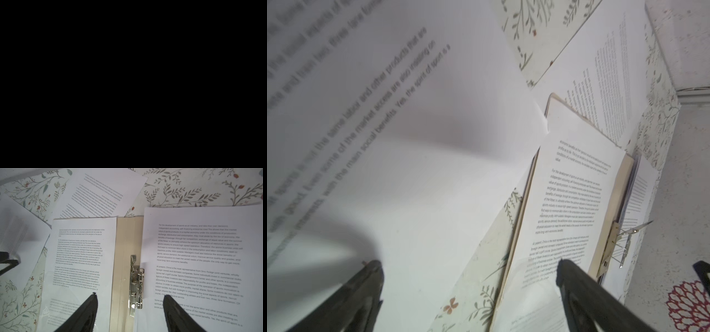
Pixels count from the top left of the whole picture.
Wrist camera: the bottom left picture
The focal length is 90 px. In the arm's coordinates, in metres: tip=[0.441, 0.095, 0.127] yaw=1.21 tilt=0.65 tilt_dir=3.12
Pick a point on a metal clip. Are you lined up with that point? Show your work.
Metal clip: at (136, 281)
Where the gripper would land if lowered straight down: (141, 281)
Gap right in the picture ≈ -0.013 m
Gap up in the picture ≈ -0.003 m
Picture right, in the arm's axes = (cos(yaw), sin(yaw)) = (cos(1.21), sin(1.21)) = (0.353, 0.936)
Picture up, in the arm's axes = (-sin(yaw), cos(yaw)) = (-0.936, 0.353)
Move = gap right · picture right + gap up · picture up = -0.013 · (0.353, 0.936) + (-0.003) · (-0.936, 0.353) = (-0.002, -0.013) m
Target = tip + move = (0.441, 0.095) + (-0.002, -0.013) = (0.439, 0.082) m
Length of the move = √((-0.002)² + (-0.013)²) = 0.013 m
Lined up (within 0.02 m)? 0.013 < 0.02, so yes
